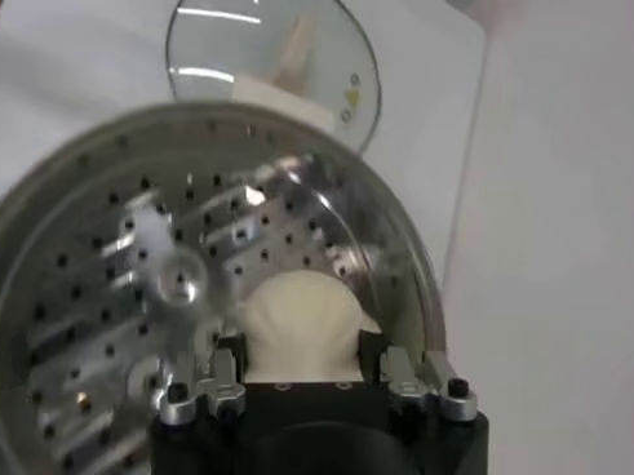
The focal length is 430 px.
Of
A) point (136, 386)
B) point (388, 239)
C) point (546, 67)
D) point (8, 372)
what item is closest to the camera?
point (8, 372)

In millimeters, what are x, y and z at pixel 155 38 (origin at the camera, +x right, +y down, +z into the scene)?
(-188, -232, 482)

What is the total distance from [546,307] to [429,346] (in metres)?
0.218

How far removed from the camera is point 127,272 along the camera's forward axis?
0.290 m

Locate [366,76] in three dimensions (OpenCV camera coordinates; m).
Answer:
(0.064, -0.215, 0.580)

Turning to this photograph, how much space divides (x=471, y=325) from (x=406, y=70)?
1.198 feet

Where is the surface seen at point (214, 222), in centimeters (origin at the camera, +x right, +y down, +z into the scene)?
(-7.9, -1.1, 32.4)

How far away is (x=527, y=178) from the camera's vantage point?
54.0 cm

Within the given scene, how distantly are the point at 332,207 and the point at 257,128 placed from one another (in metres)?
0.089

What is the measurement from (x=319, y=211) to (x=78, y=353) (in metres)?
0.202

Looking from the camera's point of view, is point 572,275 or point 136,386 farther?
point 572,275

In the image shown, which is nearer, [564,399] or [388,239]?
[388,239]

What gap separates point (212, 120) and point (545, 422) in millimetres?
403

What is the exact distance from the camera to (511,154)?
1.894 ft

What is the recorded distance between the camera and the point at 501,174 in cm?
58.0

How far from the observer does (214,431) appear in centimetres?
13.8

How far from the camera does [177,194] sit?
0.315 m

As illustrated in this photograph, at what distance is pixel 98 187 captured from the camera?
0.944 feet

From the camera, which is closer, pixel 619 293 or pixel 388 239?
pixel 388 239

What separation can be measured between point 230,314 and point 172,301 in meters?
0.044

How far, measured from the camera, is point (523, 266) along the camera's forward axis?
0.496 meters

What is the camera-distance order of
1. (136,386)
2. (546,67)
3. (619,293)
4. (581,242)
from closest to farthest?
(136,386) → (619,293) → (581,242) → (546,67)

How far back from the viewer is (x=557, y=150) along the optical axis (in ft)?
1.689
